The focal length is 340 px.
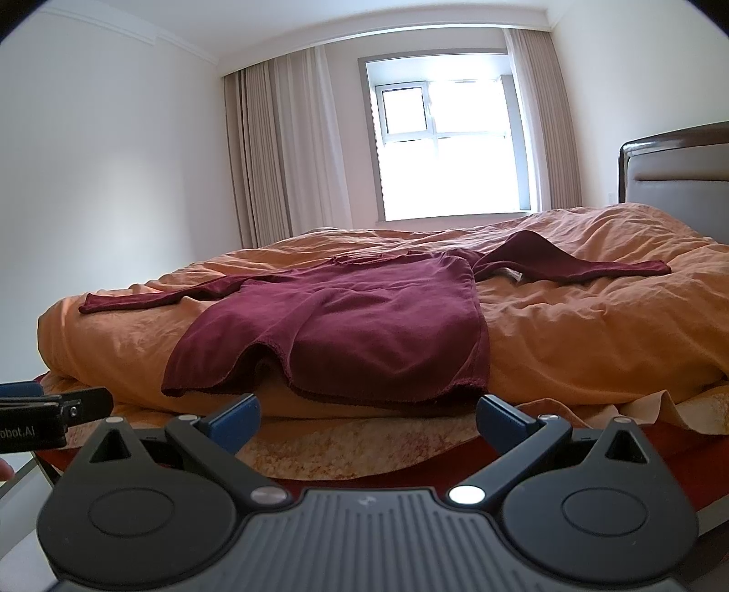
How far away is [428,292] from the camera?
45.7 centimetres

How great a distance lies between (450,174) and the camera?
10.771 feet

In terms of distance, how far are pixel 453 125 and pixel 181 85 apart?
2731 mm

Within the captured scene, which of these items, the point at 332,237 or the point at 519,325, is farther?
the point at 332,237

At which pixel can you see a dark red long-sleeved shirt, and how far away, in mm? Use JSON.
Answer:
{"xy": [365, 319], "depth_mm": 360}

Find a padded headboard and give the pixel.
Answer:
(675, 164)

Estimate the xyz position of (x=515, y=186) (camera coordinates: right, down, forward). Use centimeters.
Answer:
(152.1, -135.8, 309.5)

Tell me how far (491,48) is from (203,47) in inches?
106.14

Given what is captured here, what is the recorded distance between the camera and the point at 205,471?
2.53 inches

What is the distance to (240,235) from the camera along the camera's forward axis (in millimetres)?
3130

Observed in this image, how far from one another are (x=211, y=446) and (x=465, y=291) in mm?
406

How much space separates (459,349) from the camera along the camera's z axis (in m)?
0.304

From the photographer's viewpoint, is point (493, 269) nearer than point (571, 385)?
No

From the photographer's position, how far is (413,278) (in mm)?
552

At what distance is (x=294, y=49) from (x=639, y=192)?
9.918 ft

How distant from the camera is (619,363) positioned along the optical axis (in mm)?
263

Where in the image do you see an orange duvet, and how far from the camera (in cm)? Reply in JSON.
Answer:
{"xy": [592, 328], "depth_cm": 29.2}

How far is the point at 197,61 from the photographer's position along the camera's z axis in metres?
2.154

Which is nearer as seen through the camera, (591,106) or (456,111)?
(591,106)

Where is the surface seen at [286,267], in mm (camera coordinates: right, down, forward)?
(-215, -129, 871)
